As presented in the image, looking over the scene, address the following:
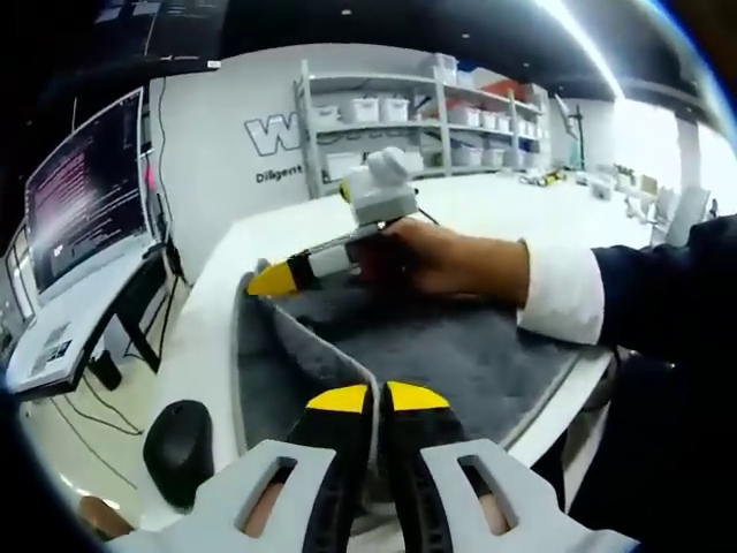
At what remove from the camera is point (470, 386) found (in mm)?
157

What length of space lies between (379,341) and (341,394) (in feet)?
0.401

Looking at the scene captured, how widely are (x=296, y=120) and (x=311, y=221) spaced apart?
93.62 inches

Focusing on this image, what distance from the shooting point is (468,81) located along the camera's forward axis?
90.89 inches

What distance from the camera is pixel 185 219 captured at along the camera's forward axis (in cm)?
206.7

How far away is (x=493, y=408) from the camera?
13.5 cm

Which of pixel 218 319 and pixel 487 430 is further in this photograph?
pixel 218 319

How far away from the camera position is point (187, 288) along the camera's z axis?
2.240m

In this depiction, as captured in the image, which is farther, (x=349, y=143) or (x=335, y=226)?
(x=349, y=143)

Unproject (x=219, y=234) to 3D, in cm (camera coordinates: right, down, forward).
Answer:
(-174.8, -46.4, 237.0)

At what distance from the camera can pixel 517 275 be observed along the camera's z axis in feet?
0.678

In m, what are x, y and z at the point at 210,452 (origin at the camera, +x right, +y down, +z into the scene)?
(-0.123, 0.134, 0.116)

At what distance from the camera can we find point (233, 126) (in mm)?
1989

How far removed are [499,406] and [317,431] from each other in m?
0.131

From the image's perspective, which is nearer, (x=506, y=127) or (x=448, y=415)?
(x=448, y=415)

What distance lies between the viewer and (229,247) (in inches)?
24.16

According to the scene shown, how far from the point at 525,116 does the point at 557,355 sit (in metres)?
5.471

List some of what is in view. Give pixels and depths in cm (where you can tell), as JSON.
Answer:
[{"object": "white table", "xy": [508, 207], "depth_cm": 61.4}, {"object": "monitor", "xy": [85, 190]}, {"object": "dark grey towel", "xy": [460, 351], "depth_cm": 19.0}]
